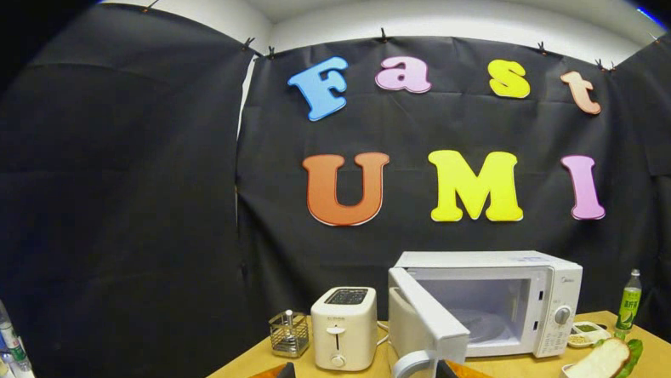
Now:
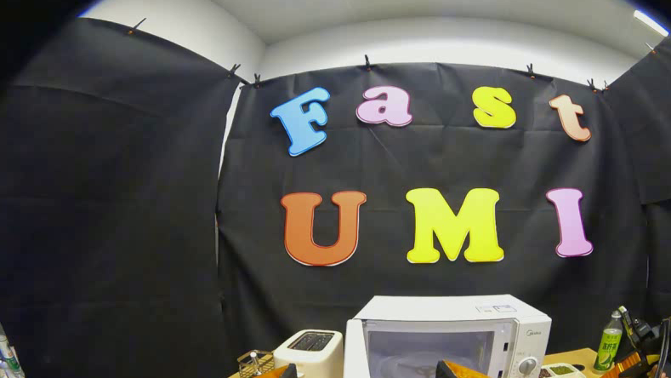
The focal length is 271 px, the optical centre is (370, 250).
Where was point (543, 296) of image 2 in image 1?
[563, 255]
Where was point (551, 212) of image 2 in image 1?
[566, 177]
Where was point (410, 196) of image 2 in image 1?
[432, 157]
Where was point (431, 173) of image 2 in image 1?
[451, 136]
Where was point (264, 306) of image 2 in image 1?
[288, 270]
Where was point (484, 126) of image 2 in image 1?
[500, 95]
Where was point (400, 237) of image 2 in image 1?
[423, 196]
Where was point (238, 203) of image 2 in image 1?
[258, 168]
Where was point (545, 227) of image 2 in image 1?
[561, 191]
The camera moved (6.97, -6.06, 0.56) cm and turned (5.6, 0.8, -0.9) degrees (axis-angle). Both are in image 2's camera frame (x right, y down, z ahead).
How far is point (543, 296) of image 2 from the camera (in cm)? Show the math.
Match in image 1: (563, 255)
Lens distortion: too large to triangulate
Depth by eye ≈ 78.5 cm
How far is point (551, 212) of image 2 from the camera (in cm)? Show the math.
Match in image 1: (566, 177)
Lens distortion: too large to triangulate
Depth by eye ≈ 79.9 cm
